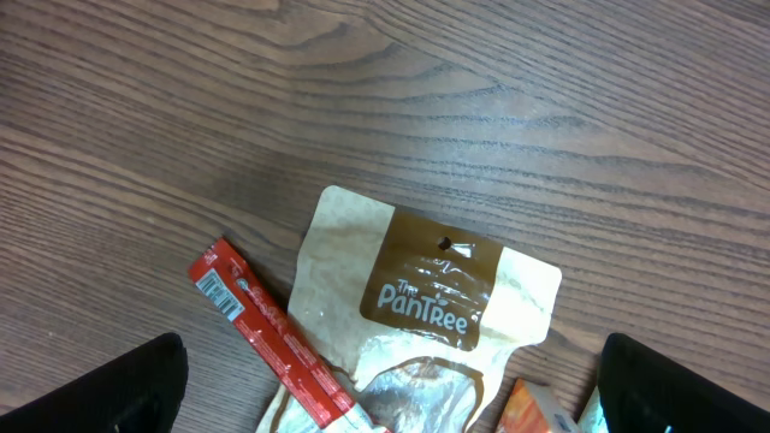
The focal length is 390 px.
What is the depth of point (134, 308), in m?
0.24
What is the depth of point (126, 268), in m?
0.24
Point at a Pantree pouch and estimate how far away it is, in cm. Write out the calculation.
Pixel: (418, 302)
Opposite edges: (295, 284), (507, 358)
Size in pixels = √((507 - 295)² + (358 - 284)²) = 225 px
True size ≈ 13.4 cm
Depth = focal length × true size / size in pixels = 390 × 13.4 / 225 = 23.2 cm
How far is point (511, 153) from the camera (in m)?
0.23
